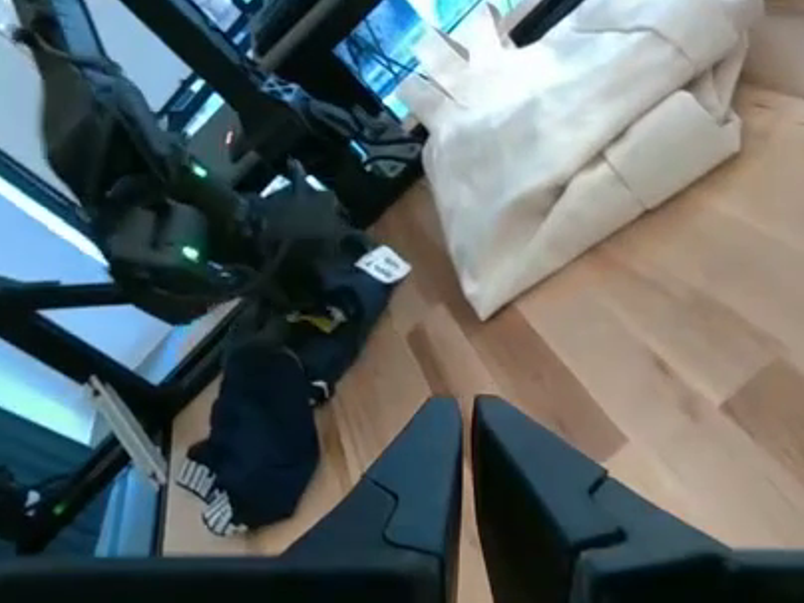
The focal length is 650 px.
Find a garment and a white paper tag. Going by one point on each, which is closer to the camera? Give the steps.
Garment: pixel (582, 122), depth ≈ 44.5 cm
White paper tag: pixel (383, 261), depth ≈ 62.4 cm
Comparison: 44.5 < 62.4
Closer to the camera: garment
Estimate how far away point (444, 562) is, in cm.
6.3
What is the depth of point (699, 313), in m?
0.36
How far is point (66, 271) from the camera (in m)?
2.99
